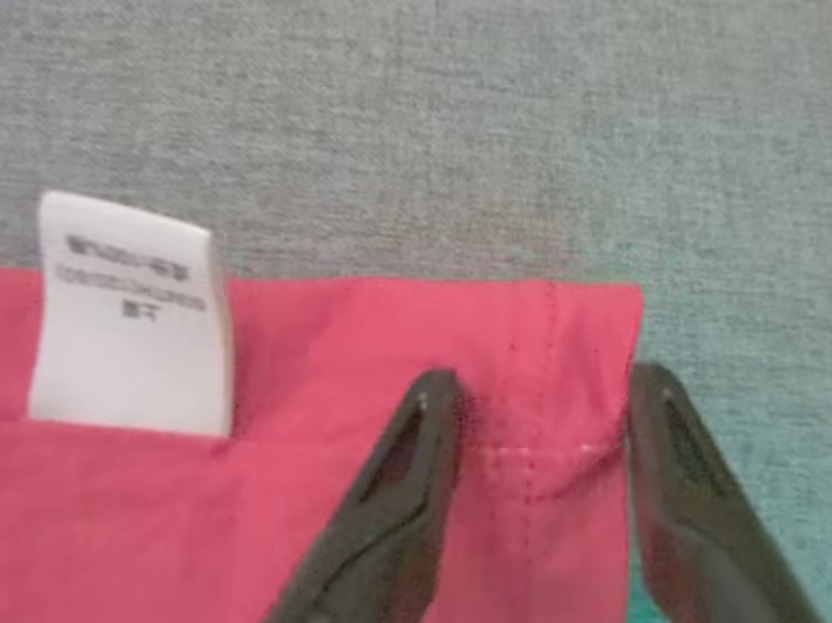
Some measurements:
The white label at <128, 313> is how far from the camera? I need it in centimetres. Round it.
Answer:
It's 10 cm away.
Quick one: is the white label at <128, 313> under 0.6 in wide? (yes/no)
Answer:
No
